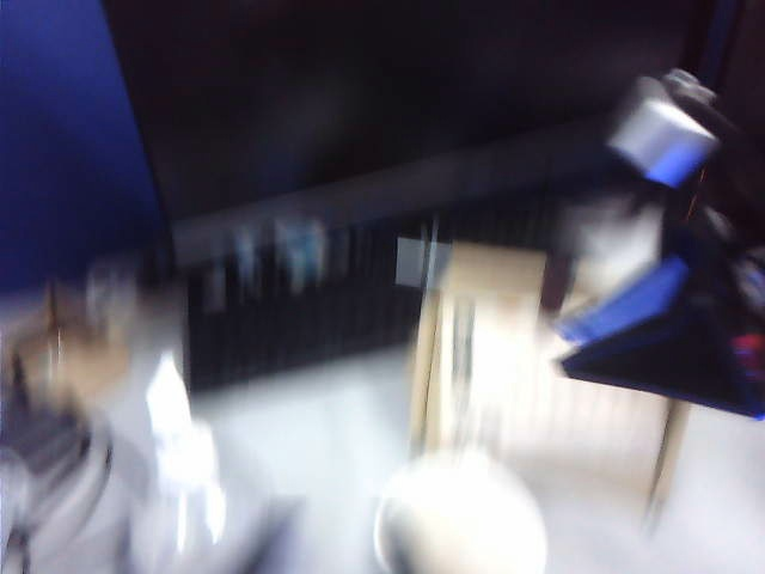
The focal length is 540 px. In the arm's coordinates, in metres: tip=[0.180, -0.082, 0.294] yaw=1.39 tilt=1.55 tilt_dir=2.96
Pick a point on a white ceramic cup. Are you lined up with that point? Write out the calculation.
White ceramic cup: at (460, 520)
Going straight down, the gripper lands: below the picture
Gap right in the picture ≈ 0.042 m
Gap up in the picture ≈ 0.205 m
Picture right, in the arm's axes = (cos(yaw), sin(yaw)) = (cos(1.39), sin(1.39)) = (0.180, 0.984)
Picture up, in the arm's axes = (-sin(yaw), cos(yaw)) = (-0.984, 0.180)
Move = gap right · picture right + gap up · picture up = 0.042 · (0.180, 0.984) + 0.205 · (-0.984, 0.180) = (-0.194, 0.078) m
New position = tip + move = (0.180, -0.082) + (-0.194, 0.078) = (-0.014, -0.004) m
Distance to move = √((-0.194)² + 0.078²) = 0.209 m
Lined up (within 0.02 m)? 0.209 ≥ 0.02, so no
